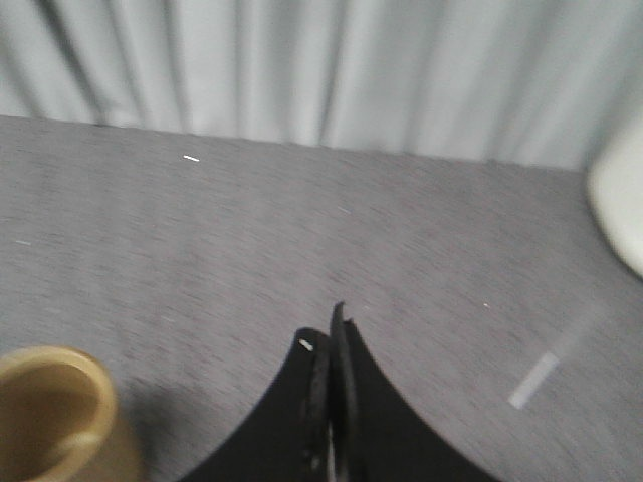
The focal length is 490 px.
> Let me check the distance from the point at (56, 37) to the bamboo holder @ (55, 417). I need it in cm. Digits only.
40.7
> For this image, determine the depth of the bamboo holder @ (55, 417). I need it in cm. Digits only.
32.2
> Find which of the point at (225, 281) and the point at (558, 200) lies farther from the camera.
point at (558, 200)
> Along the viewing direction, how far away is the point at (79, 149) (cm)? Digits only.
60.2
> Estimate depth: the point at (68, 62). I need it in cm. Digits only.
56.0
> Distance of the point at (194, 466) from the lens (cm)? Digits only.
37.1
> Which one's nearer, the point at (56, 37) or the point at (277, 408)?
point at (277, 408)
